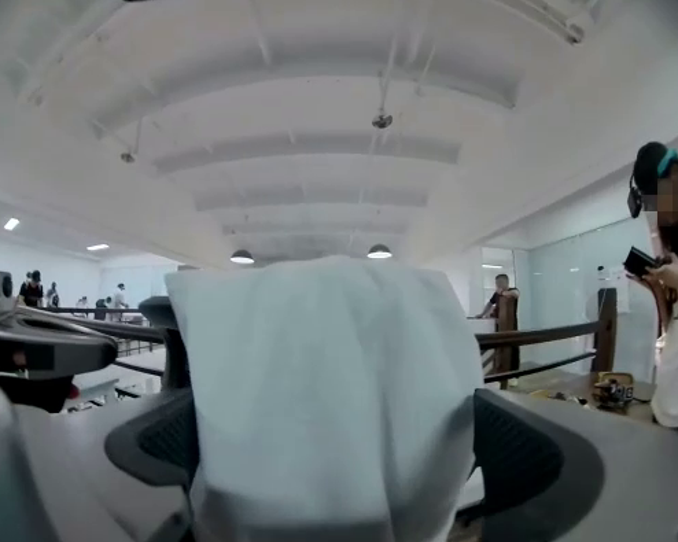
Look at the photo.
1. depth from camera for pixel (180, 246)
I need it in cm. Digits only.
507.0
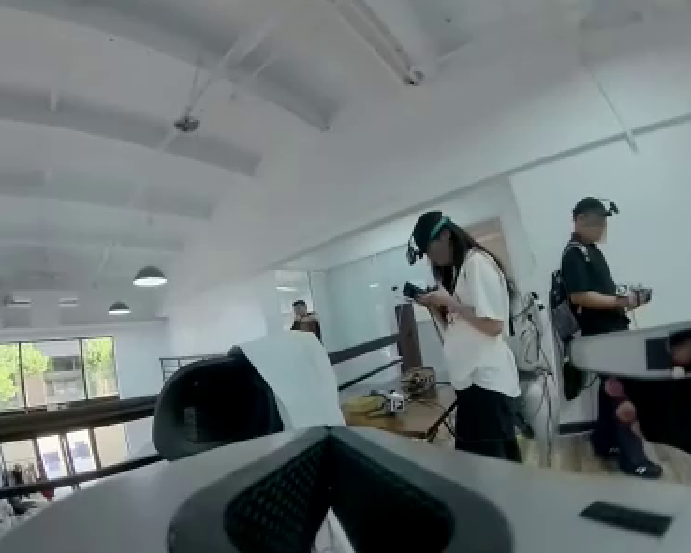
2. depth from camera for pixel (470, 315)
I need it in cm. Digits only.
116.7
